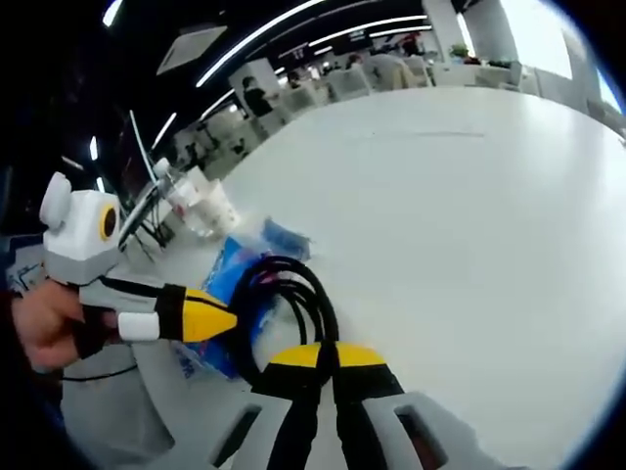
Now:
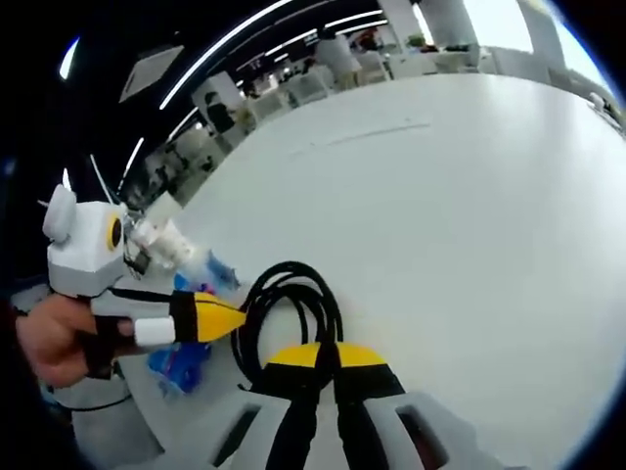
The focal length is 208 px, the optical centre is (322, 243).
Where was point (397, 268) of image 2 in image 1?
[478, 254]
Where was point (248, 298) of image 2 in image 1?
moved
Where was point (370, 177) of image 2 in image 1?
[441, 171]
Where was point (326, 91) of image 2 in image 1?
[368, 89]
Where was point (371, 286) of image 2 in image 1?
[456, 268]
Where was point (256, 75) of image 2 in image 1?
[297, 66]
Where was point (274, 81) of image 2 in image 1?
[315, 73]
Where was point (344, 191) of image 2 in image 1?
[418, 180]
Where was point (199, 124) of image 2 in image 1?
[233, 107]
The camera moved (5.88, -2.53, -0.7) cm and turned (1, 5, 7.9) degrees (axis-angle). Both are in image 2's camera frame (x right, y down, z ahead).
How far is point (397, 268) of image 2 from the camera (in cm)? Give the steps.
Match in image 1: (478, 254)
Lens distortion: too large to triangulate
Depth by eye ≈ 15.4 cm
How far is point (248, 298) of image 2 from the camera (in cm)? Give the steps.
Match in image 1: it moved, so can't triangulate
Depth by eye ≈ 17.9 cm
